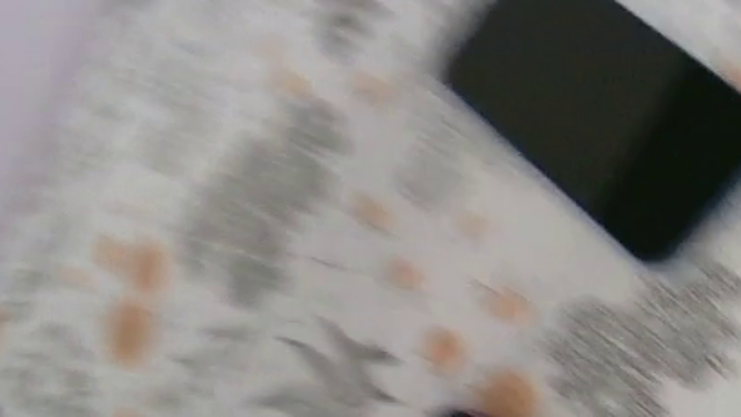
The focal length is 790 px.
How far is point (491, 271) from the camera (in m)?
0.34
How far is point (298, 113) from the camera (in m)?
0.41
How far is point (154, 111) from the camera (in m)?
0.47
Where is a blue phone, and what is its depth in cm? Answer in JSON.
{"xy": [618, 115], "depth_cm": 31.1}
